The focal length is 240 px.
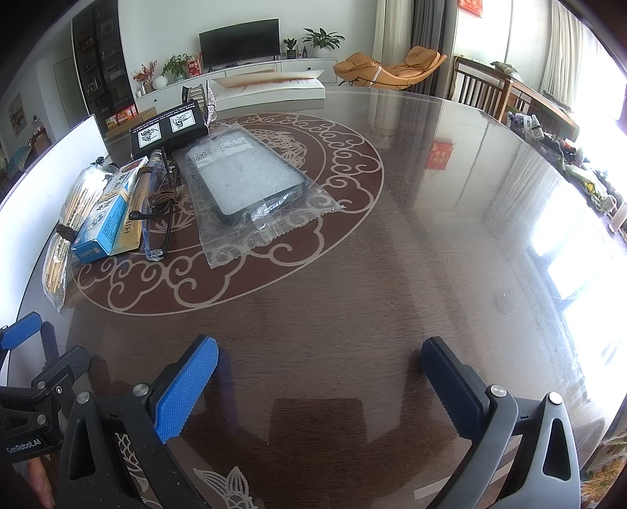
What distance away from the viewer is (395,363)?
10.9 centimetres

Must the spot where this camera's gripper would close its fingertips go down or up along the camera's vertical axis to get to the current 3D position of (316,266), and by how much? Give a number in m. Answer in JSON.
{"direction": "up", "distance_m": 0.038}

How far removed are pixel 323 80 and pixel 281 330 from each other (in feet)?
9.622

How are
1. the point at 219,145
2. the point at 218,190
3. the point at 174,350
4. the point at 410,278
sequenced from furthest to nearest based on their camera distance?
the point at 219,145 → the point at 218,190 → the point at 410,278 → the point at 174,350

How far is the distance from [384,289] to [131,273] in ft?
0.581

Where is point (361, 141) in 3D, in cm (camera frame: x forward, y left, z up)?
(24.7, -5.1, 14.5)

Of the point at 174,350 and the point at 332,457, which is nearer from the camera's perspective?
the point at 332,457

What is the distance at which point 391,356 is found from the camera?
0.366 feet

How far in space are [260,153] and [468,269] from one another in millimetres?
201

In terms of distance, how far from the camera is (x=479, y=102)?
1410 millimetres

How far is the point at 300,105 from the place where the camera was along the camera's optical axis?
1.113 ft

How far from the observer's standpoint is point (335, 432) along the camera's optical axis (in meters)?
0.090

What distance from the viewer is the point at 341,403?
0.324ft

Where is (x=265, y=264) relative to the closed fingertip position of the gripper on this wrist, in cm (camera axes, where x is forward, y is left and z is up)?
(1.6, 3.2, 3.9)

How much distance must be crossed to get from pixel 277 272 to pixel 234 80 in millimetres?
462

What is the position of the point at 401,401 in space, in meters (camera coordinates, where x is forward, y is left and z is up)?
(0.098, -0.040, -0.064)

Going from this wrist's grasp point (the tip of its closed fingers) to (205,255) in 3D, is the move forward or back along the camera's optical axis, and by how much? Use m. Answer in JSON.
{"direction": "forward", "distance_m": 0.020}

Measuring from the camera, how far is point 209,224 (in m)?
0.167

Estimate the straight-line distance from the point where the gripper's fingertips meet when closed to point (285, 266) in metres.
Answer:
0.045

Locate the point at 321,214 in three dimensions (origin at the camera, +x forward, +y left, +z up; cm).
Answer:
(17.1, -0.3, 3.9)

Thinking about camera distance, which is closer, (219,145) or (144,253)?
(144,253)

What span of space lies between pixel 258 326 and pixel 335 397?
0.176 ft

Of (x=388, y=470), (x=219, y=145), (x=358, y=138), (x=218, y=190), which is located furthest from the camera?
(x=358, y=138)

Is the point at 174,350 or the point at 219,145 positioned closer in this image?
the point at 174,350

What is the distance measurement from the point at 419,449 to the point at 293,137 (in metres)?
0.302

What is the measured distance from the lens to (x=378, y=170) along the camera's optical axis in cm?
20.8

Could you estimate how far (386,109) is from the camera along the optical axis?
33.7 cm
